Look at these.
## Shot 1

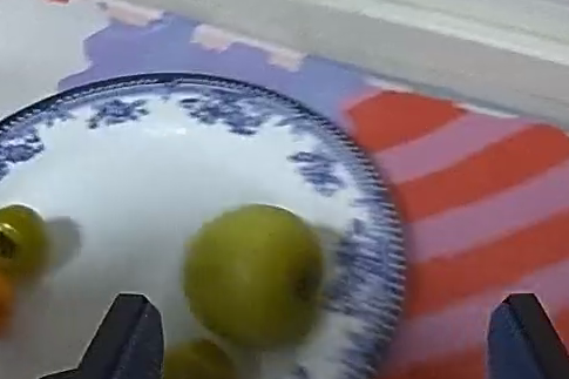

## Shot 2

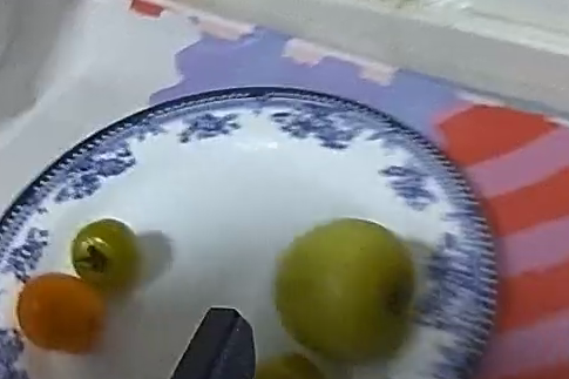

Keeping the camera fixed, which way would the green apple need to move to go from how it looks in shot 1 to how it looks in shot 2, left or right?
right
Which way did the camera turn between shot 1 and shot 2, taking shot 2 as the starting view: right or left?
right
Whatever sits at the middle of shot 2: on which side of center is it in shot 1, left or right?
left
